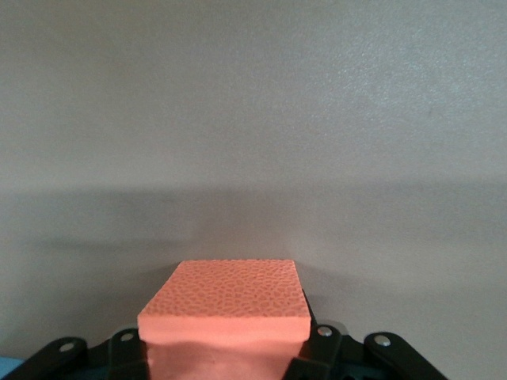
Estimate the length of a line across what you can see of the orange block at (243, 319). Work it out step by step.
Physical size ≈ 5.7 cm
Edge pixels: (138, 319), (310, 319)
Size in pixels = 310 − 138 = 172 px
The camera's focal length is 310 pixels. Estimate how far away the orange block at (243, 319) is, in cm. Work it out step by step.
Depth = focal length × physical size / size in pixels = 310 × 5.7 / 172 = 10.3 cm
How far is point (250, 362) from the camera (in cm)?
10.3
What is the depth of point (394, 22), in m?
0.14
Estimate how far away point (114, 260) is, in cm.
16.6
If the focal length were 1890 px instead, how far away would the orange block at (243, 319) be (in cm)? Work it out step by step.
Depth = focal length × physical size / size in pixels = 1890 × 5.7 / 172 = 62.6 cm
